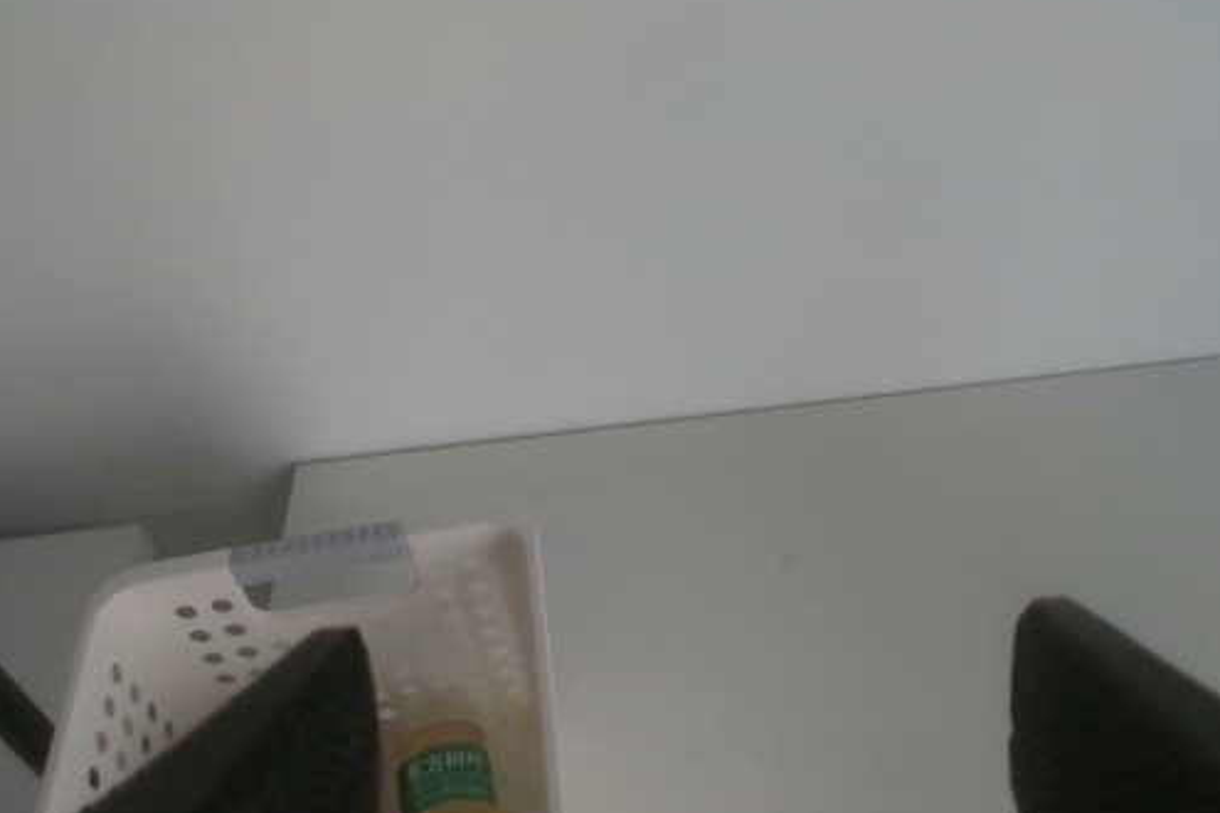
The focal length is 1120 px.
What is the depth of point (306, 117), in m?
0.54
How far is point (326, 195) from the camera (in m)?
0.57
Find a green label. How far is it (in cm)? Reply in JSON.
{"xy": [444, 777], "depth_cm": 48.8}
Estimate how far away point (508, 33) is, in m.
0.52
